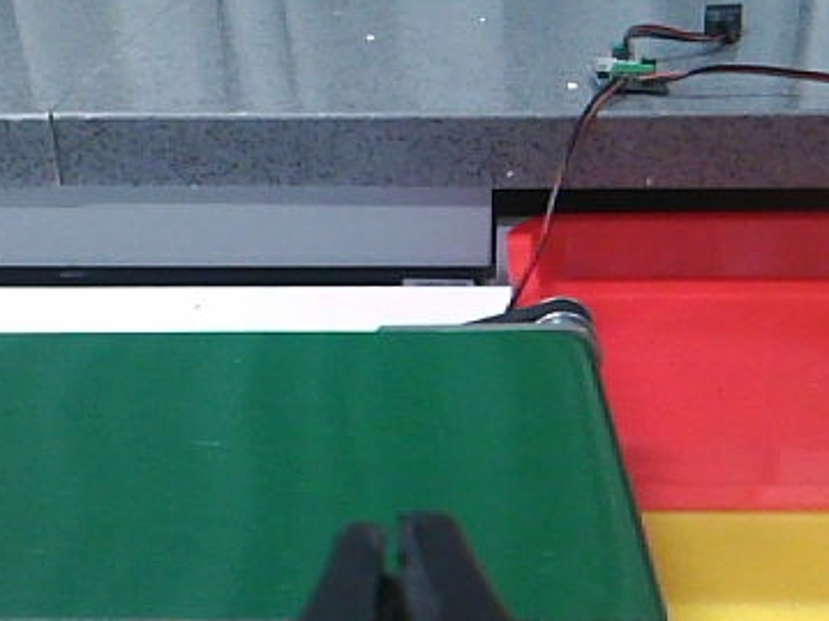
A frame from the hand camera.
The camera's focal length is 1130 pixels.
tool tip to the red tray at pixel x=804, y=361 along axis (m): 0.377
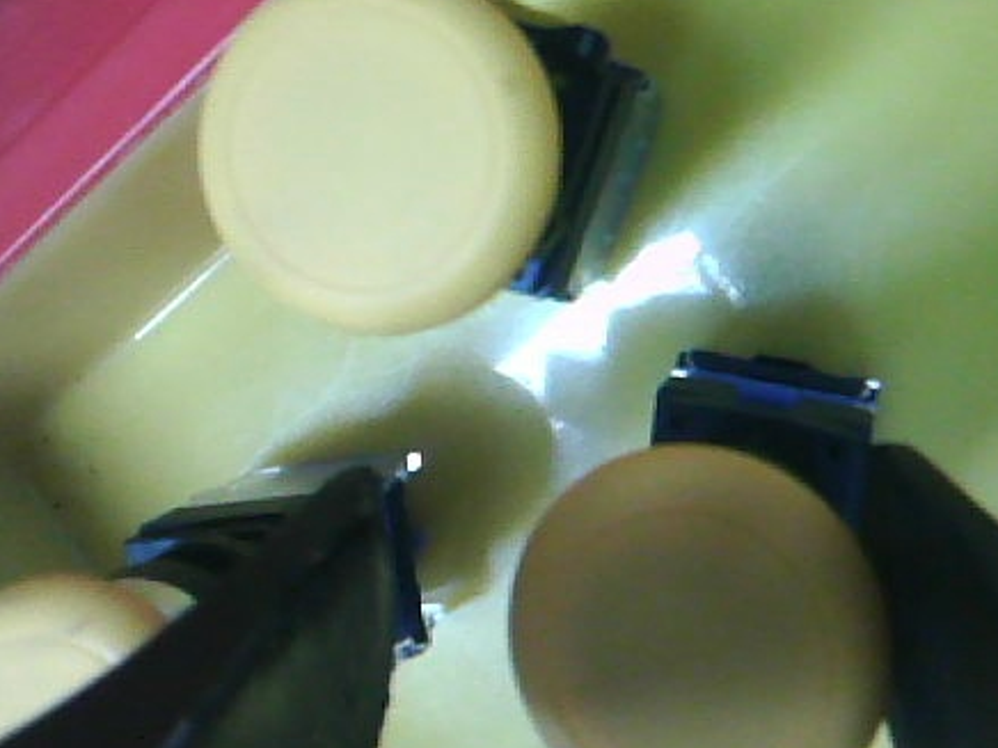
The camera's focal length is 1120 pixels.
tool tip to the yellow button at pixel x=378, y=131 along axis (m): 0.013
